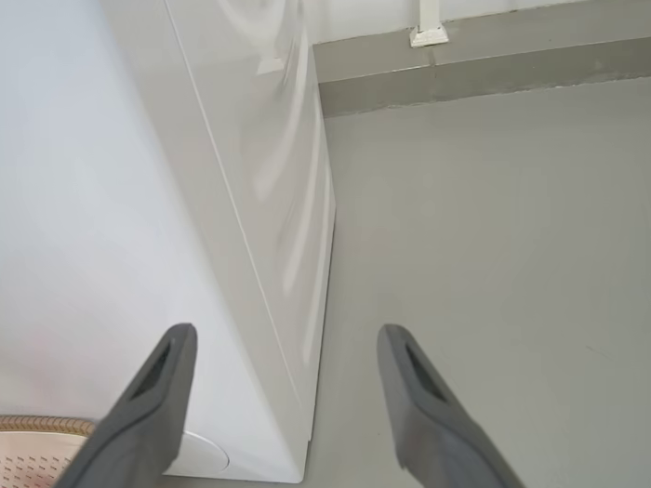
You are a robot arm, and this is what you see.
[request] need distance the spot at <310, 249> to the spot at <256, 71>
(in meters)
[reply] 0.197 meters
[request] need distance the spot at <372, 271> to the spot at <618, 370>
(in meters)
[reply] 0.270 meters
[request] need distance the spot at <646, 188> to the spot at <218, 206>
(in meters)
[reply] 0.620 meters
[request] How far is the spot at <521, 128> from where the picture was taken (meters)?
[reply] 0.791 meters
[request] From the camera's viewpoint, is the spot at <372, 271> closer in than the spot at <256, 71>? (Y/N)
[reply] N
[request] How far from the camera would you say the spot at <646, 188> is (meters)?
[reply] 0.632 meters
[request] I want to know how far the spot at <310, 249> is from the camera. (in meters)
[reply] 0.451 meters
